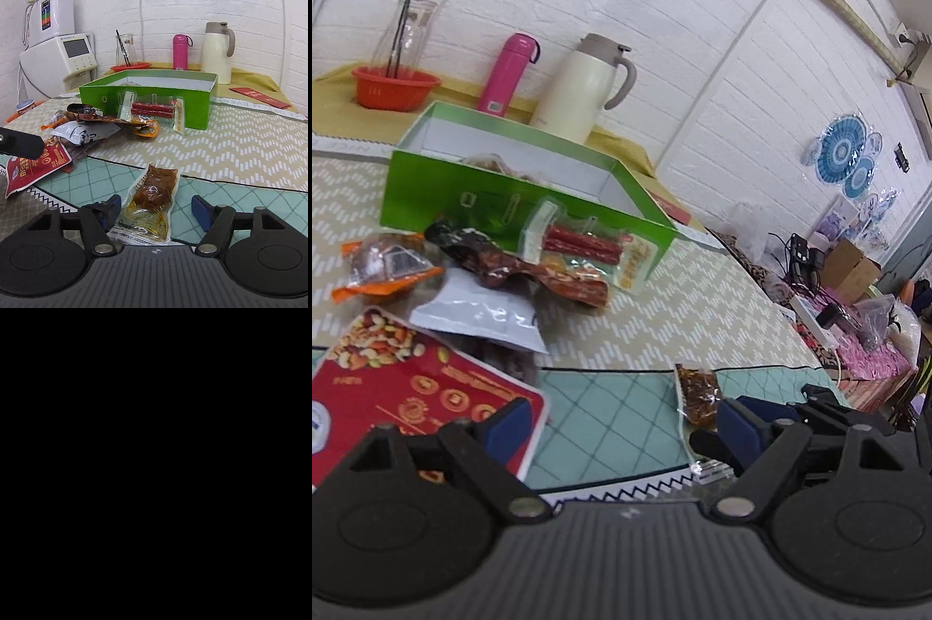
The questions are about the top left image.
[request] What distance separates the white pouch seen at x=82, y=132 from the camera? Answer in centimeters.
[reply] It's roughly 24.2 centimeters from the lens.
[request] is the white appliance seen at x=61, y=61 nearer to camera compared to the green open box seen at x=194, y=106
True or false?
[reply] False
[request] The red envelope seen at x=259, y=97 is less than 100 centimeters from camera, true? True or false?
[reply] True
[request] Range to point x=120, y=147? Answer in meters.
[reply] 0.264 meters from the camera.
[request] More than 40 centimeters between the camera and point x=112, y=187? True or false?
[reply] False
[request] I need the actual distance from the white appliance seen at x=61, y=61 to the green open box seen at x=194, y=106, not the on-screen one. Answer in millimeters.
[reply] It comes to 735 millimeters.
